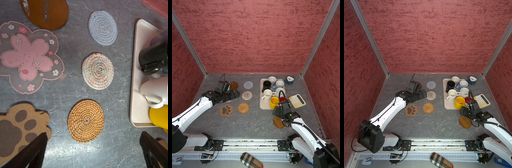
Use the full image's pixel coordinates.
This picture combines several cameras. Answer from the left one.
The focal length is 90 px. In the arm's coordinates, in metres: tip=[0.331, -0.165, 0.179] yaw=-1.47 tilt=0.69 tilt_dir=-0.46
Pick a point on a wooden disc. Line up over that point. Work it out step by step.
Wooden disc: at (46, 13)
Where the gripper would land: (66, 110)
Error right in the image ≈ -0.057 m
Error up in the image ≈ 0.227 m
Image right, in the arm's axes = (cos(yaw), sin(yaw)) = (cos(-1.47), sin(-1.47)) = (0.101, -0.995)
Image up, in the arm's axes = (-sin(yaw), cos(yaw)) = (0.995, 0.101)
Move = error right × image right + error up × image up = -0.057 × (0.101, -0.995) + 0.227 × (0.995, 0.101) = (0.220, 0.080) m
Target = tip + move = (0.331, -0.165) + (0.220, 0.080) = (0.551, -0.085) m
Distance to move = √(0.220² + 0.080²) = 0.234 m
Lined up before moving (within 0.02 m)? 0.234 ≥ 0.02, so no
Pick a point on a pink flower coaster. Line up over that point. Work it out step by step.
Pink flower coaster: at (24, 57)
Where the gripper would land: (66, 110)
Error right in the image ≈ -0.098 m
Error up in the image ≈ 0.120 m
Image right, in the arm's axes = (cos(yaw), sin(yaw)) = (cos(-1.47), sin(-1.47)) = (0.101, -0.995)
Image up, in the arm's axes = (-sin(yaw), cos(yaw)) = (0.995, 0.101)
Move = error right × image right + error up × image up = -0.098 × (0.101, -0.995) + 0.120 × (0.995, 0.101) = (0.110, 0.110) m
Target = tip + move = (0.331, -0.165) + (0.110, 0.110) = (0.441, -0.055) m
Distance to move = √(0.110² + 0.110²) = 0.156 m
Lined up before moving (within 0.02 m)? 0.156 ≥ 0.02, so no
